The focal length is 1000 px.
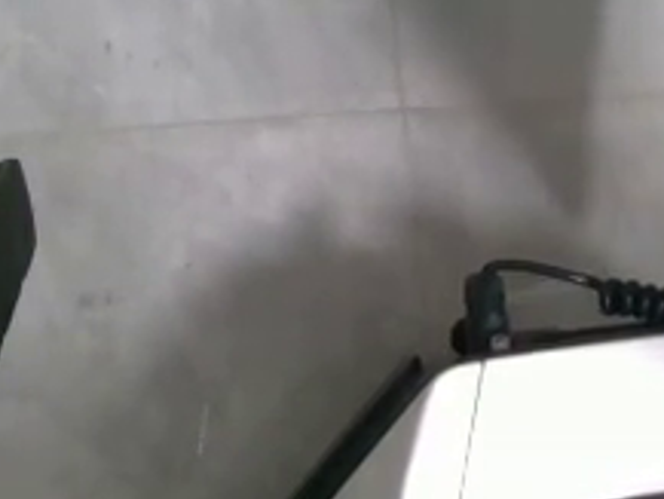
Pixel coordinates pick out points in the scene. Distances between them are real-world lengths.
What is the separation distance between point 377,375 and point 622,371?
272mm

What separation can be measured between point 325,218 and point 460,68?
0.574 feet

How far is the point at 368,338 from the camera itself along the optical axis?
801mm

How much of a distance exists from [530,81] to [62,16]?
392 millimetres

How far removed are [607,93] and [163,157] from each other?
1.257ft

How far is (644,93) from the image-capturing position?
86.7 centimetres

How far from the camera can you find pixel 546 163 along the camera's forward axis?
2.768 feet

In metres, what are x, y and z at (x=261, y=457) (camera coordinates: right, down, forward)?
(-0.054, 0.161, 0.777)

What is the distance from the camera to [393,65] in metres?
0.835

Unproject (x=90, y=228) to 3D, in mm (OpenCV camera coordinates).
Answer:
(-189, -17, 781)

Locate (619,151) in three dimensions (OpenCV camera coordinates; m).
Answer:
(0.247, -0.084, 0.856)

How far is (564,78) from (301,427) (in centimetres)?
37.1

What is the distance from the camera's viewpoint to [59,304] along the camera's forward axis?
0.769 meters

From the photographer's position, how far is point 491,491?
1.807 ft

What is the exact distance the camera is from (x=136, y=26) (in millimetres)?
808

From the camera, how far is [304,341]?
79.3 centimetres

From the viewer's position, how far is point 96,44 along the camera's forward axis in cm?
80.1

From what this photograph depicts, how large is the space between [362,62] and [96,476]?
1.287 ft
